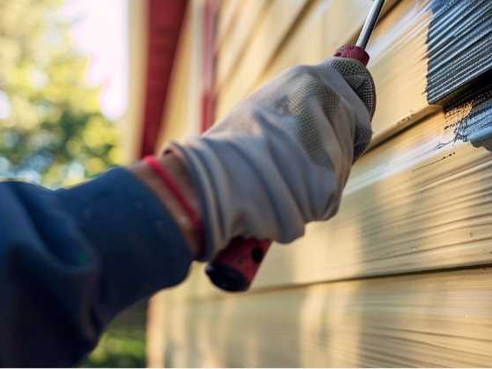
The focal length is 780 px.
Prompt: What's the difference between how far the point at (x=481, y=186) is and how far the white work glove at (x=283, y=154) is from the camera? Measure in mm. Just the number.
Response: 81

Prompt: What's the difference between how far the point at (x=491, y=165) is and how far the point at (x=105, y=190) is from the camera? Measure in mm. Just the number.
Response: 116

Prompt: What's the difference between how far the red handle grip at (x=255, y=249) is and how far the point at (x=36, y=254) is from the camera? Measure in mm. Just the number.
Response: 97

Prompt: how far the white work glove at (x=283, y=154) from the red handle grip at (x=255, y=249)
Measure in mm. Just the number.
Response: 62

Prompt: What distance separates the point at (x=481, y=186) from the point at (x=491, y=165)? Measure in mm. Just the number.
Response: 19

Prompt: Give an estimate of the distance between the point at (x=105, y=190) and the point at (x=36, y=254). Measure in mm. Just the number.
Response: 56

